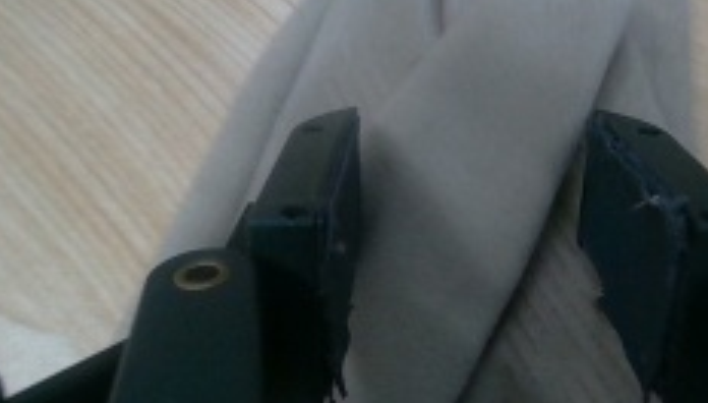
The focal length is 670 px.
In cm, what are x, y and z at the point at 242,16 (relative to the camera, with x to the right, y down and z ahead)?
(-2.4, -4.0, 14.2)

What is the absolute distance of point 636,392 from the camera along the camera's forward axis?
86 millimetres

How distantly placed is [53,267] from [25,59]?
0.048m

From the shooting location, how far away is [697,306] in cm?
6.8

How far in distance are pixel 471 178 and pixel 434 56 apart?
0.89 inches

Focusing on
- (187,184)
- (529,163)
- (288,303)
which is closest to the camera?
(288,303)

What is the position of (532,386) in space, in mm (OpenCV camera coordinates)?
(23, 24, 88)

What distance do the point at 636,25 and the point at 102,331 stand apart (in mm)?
105

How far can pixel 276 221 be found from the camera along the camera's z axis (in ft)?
0.235

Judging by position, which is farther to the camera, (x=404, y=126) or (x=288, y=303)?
(x=404, y=126)

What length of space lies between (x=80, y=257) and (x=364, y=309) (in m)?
0.059

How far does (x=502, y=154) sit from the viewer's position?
95 millimetres

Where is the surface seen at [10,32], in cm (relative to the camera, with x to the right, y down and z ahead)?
(-7.4, -3.7, 14.6)

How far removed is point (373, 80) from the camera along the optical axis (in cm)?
11.0

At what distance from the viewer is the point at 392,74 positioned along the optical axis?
0.110m

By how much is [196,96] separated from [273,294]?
0.072m

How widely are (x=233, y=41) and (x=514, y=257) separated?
0.080 metres

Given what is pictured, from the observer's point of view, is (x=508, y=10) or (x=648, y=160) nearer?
(x=648, y=160)

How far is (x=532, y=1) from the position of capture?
0.336ft

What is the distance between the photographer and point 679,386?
2.78 inches

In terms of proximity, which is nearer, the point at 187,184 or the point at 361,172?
the point at 361,172

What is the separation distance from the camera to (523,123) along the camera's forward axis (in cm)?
9.6

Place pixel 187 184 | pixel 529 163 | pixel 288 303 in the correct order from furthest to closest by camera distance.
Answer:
pixel 187 184 > pixel 529 163 > pixel 288 303
